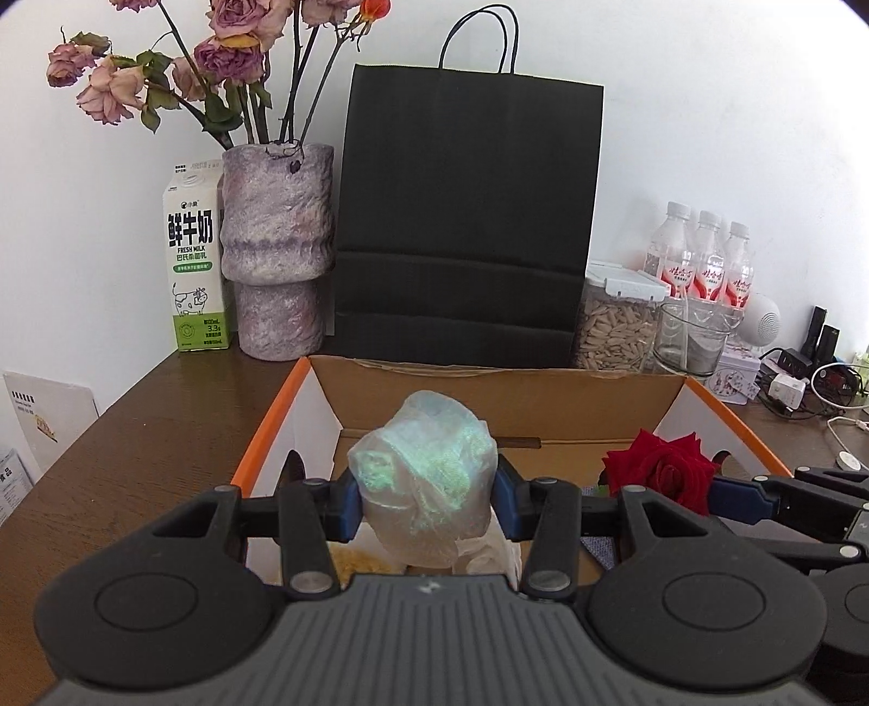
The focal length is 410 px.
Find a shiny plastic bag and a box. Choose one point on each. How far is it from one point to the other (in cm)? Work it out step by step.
Shiny plastic bag: pixel (423, 471), depth ≈ 12.0 cm
Box: pixel (553, 422), depth ≈ 32.7 cm
Gap in the image plane ≈ 10.6 cm
Depth gap = 32.7 - 12.0 = 20.7 cm
Distance = √(gap in the image plane² + depth gap²) = √(10.6² + 20.7²) = 23.3 cm
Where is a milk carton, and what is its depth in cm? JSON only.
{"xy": [203, 310], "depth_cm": 43.7}
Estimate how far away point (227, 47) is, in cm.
22.1
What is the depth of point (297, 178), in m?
0.36
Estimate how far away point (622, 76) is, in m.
0.39
